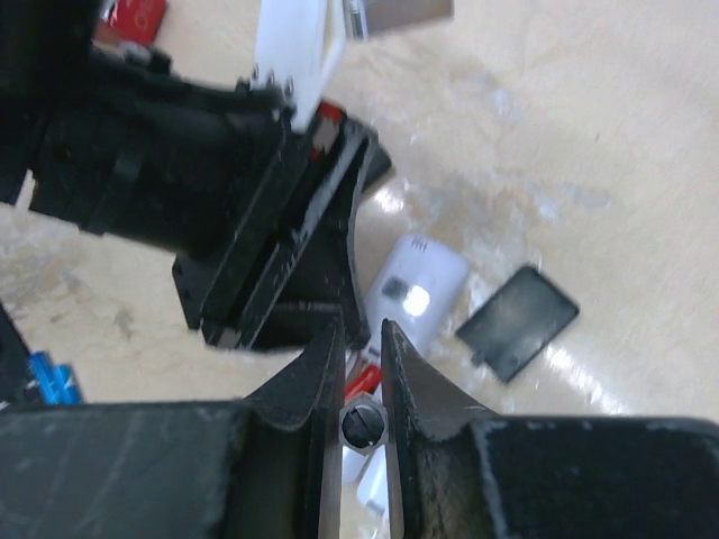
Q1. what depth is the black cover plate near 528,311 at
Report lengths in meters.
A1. About 0.235 m.

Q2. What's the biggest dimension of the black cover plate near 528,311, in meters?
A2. About 0.059 m.

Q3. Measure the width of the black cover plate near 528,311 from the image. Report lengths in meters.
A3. About 0.037 m.

